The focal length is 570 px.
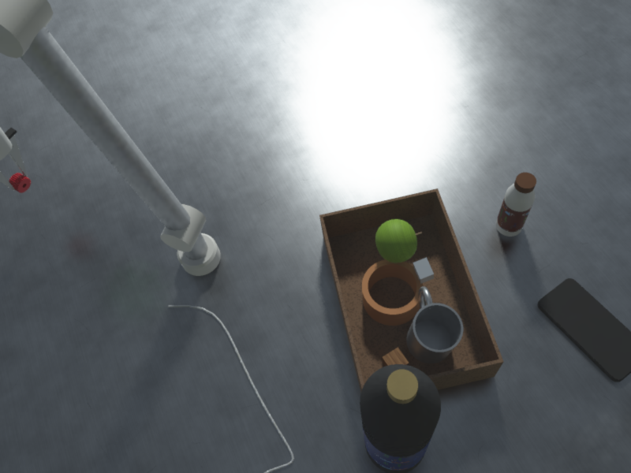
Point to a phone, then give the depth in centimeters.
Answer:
[590,327], 87.4 centimeters

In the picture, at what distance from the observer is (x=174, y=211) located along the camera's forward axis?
85.5 centimetres

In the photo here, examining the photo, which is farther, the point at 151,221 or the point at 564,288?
the point at 151,221

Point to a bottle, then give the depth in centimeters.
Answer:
(398, 416), 58.2 centimeters

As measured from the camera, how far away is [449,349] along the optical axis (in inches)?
30.78

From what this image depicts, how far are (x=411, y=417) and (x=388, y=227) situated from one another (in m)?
0.35

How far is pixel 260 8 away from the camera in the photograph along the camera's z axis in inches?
51.97

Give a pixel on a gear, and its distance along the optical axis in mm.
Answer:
(20, 182), 972 mm

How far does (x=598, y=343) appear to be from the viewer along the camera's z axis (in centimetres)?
86.1

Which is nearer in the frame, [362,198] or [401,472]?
[401,472]

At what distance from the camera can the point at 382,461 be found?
739 millimetres

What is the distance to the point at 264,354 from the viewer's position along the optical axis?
2.992ft

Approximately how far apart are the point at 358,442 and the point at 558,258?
1.450ft

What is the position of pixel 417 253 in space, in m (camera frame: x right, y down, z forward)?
(0.173, 0.029, 0.970)

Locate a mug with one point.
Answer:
[433,330]

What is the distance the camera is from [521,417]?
2.716 ft

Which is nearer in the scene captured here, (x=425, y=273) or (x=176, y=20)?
(x=425, y=273)

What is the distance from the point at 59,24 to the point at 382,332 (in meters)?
1.07

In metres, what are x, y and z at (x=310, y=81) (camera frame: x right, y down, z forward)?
(-0.011, -0.322, 1.192)

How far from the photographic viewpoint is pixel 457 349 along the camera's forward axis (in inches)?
34.74

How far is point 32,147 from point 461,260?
886 mm
